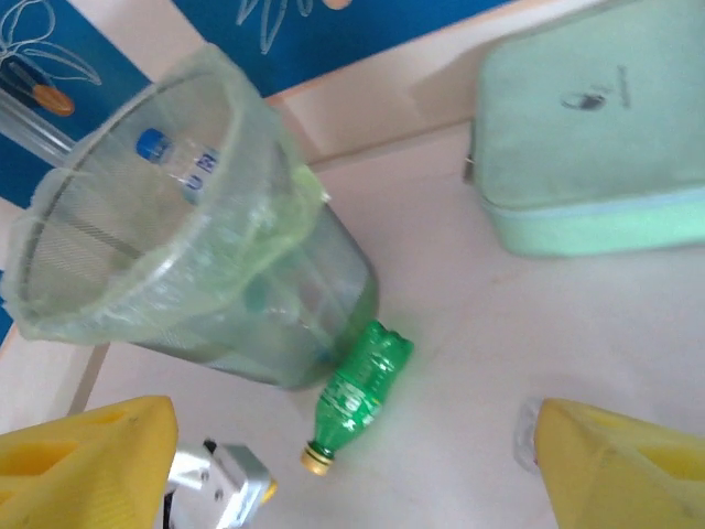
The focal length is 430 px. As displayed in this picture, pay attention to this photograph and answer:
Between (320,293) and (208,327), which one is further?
(320,293)

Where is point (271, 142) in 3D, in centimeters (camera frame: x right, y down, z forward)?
(-5.4, -8.4, 29.9)

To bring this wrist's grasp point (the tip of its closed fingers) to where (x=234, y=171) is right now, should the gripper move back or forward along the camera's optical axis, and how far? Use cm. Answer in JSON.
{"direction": "forward", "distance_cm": 17.7}

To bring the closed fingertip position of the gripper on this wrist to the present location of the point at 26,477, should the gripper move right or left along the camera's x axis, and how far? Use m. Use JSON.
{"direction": "left", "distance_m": 0.047}

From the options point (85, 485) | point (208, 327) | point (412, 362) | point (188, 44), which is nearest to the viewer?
point (85, 485)

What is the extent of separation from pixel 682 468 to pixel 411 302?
0.432 m

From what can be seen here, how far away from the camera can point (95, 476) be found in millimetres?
67

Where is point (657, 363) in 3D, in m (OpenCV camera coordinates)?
(0.258, 0.083, 0.360)

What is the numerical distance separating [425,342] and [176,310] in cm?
27.4

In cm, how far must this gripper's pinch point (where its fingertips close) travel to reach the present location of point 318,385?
43.0

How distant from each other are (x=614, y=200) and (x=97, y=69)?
687 millimetres

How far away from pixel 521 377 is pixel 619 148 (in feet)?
0.730

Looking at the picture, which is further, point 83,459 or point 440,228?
point 440,228

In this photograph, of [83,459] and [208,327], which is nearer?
[83,459]

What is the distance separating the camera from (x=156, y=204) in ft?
1.635

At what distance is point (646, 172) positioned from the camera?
351 mm

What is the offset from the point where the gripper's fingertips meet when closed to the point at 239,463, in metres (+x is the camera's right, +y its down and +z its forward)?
(-0.077, 0.102, 0.199)

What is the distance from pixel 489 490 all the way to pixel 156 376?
0.502 metres

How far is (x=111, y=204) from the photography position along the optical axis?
46.5 cm

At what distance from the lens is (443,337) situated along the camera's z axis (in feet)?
1.519

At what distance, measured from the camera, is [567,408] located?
0.084 metres

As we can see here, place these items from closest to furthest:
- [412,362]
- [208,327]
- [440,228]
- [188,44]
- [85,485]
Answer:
[85,485]
[208,327]
[412,362]
[440,228]
[188,44]

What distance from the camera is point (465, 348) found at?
0.446 meters

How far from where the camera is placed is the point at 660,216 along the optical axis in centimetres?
35.9

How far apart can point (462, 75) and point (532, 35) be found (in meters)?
0.098

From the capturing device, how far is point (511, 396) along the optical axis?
15.86 inches

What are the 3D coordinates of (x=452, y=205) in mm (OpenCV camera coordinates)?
(127, -74, 541)
